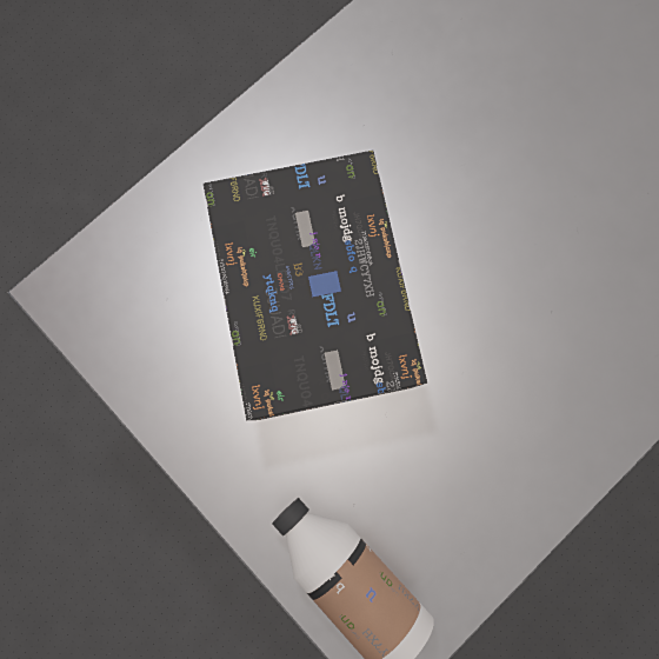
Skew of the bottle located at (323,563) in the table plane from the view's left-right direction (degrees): 47°
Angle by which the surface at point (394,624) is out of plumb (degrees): 73°
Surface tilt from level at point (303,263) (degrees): 0°
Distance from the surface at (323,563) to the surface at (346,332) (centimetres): 17.7 cm
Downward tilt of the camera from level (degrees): 81°
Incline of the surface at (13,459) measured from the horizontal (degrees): 0°
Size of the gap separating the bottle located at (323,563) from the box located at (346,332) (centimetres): 6.9 cm
